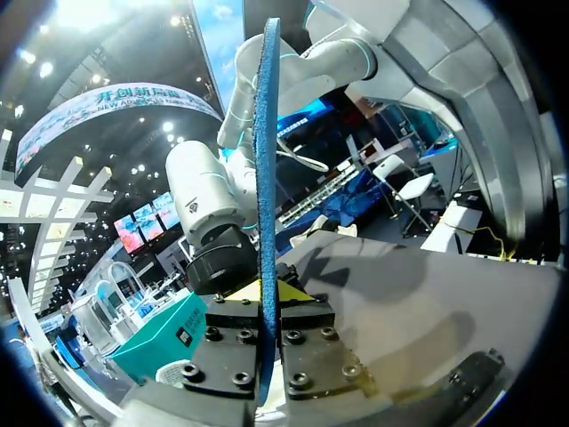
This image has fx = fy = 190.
> Taking 190 centimetres as the threshold, is the spot at pixel (218, 72) beyond it from the camera? (Y/N)
Y.
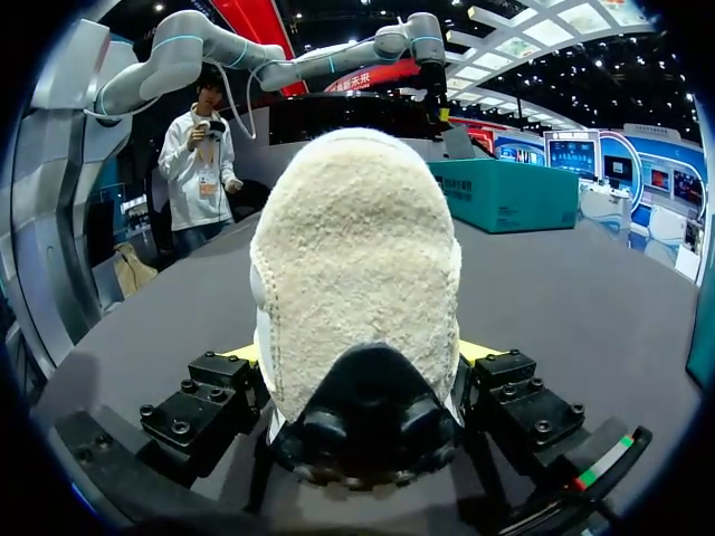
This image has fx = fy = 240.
> Taking 40 centimetres as the threshold, is the spot at pixel (168, 309) beyond it from the camera? (Y/N)
N.
